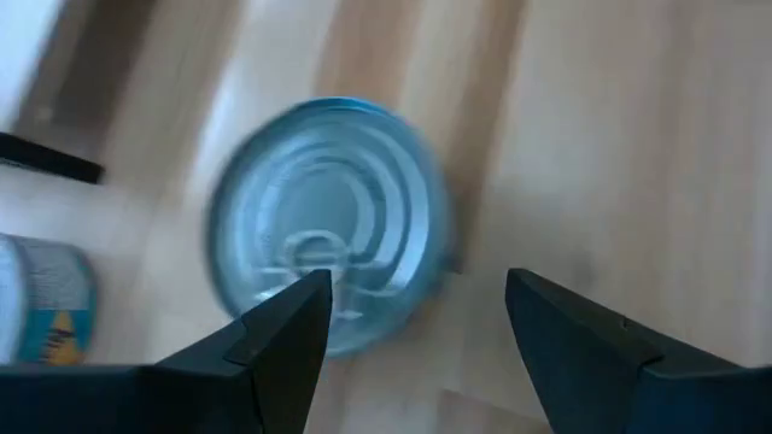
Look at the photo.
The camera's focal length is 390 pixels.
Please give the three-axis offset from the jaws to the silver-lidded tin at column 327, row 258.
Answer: 0.029 metres left, 0.002 metres up and 0.015 metres forward, relative to the hand.
